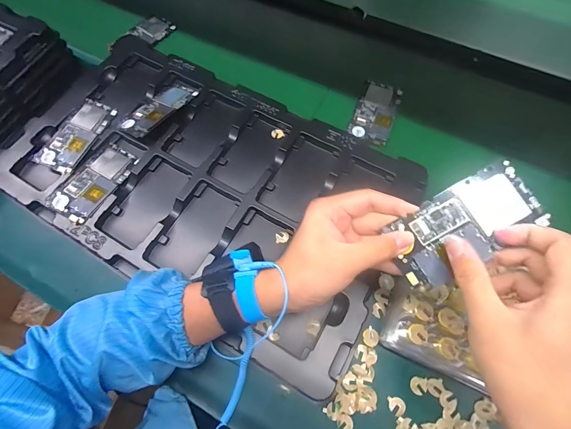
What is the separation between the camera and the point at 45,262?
0.41 m

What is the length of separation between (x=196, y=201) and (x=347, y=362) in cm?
27.9

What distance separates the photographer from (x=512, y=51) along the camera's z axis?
30.21 inches

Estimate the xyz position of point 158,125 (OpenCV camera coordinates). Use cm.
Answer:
(-19.2, -13.6, 45.7)

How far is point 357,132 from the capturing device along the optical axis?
0.50 metres

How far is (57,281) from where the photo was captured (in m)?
0.40

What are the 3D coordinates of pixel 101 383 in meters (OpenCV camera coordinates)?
(-0.179, 0.163, 0.301)

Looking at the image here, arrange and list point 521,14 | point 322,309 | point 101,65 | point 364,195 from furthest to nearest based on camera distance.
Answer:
point 521,14
point 101,65
point 322,309
point 364,195

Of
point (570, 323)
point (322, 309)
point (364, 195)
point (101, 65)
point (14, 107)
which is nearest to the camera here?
point (570, 323)

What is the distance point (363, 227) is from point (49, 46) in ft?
1.78

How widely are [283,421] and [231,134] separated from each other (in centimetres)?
37.8

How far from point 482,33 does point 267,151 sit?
685 millimetres

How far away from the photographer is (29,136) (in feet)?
1.47

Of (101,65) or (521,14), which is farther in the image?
(521,14)

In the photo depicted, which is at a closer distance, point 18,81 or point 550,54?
point 18,81

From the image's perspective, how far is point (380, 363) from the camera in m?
0.37

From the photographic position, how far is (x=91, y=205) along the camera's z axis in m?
0.41

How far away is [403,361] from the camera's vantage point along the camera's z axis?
1.227ft

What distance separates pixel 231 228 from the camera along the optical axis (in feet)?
1.35

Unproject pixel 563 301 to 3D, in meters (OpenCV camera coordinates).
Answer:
(0.177, 0.055, 0.209)

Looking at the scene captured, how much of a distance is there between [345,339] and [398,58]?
2.338ft

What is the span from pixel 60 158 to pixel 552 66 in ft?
3.41

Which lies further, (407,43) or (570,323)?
(407,43)
